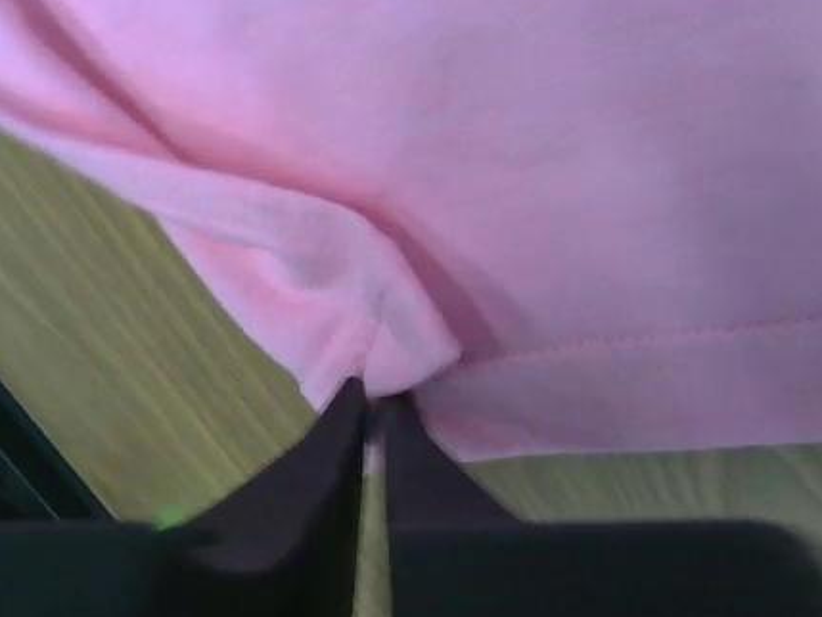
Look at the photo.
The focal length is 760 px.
Query: Which direction and how far sideways to align the fingertips with the pink t-shirt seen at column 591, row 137?
A. right 33 mm B. left 33 mm
Result: A.
Query: how far forward along the gripper's pointing direction is the pink t-shirt relative to the finger tips
Result: 8 mm
